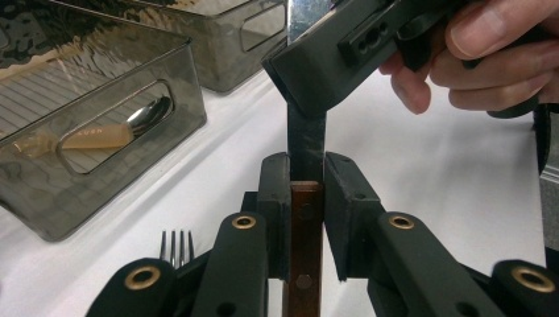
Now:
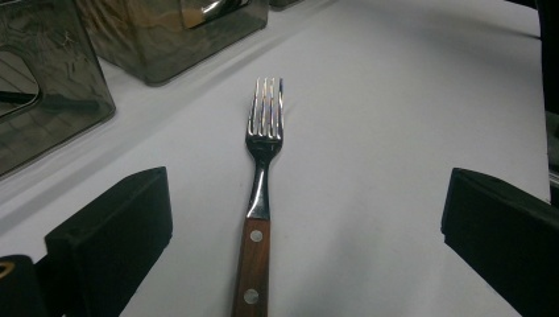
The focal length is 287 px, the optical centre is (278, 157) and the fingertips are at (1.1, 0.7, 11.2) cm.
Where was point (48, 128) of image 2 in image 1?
out of view
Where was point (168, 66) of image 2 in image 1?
[63, 220]
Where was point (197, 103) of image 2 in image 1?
[100, 263]
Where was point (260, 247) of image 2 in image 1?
out of view
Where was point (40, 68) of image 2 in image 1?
out of view
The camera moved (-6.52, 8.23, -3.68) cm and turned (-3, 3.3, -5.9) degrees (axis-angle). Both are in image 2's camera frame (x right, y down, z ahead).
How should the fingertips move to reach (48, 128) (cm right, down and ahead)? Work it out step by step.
Same point in image 1: out of view, so can't triangulate
Estimated depth ≈ 15.7 cm
Right of the camera ≈ -12.8 cm
Down from the camera ≈ -1.6 cm
From the fingertips = (right, down, depth) − fingertips = (-12.8, -1.6, 15.7) − (1.1, 0.7, 11.2) = (-13.9, -2.3, 4.5) cm
Between the fingers? no
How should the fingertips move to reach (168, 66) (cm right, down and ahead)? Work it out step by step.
Same point in image 1: (63, 220)
Lens distortion: small
With the camera's turn undone = (63, 220) rotated by (3, -3.3, 5.9) degrees = (33, 183)
Parallax in x = 33 − 168 = -135 px
Pixels from centre = 33 − 278 = -245 px
Depth = (focal length × move right − pixels from centre × move ahead) / parallax = (287 × (-6.52) − (-245) × (-3.68)) / (-135) = (-1871.24 − 901.6) / (-135) = -2772.84 / (-135) = 20.5 cm
Right of the camera = (x − centre x) × depth / focal length = (168 − 278) × 20.5 / 287 = -7.9 cm
Down from the camera = (y − centre y) × depth / focal length = (66 − 157) × 20.5 / 287 = -6.5 cm
From the fingertips = (right, down, depth) − fingertips = (-7.9, -6.5, 20.5) − (1.1, 0.7, 11.2) = (-9.0, -7.2, 9.3) cm
Between the fingers? no
